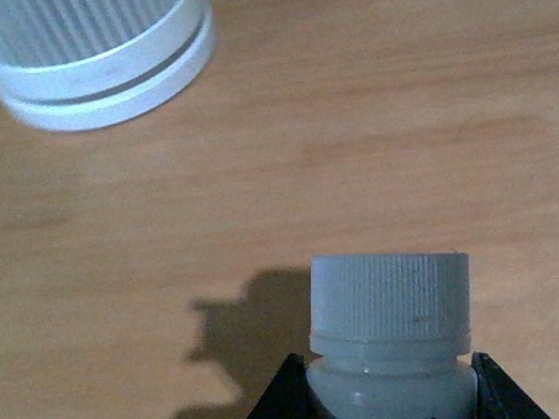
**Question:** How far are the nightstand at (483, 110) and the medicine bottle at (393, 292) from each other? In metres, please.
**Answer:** Around 0.213 metres.

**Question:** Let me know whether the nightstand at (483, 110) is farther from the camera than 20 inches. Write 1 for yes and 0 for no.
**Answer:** 0

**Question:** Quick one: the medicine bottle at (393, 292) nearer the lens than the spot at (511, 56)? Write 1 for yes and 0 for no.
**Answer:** 1

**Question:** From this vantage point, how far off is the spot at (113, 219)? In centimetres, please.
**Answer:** Somewhere near 27.3 centimetres.

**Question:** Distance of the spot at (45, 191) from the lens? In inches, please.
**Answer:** About 11.6 inches from the camera.

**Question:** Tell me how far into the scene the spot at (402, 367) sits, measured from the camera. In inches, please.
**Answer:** Maybe 3.3 inches.

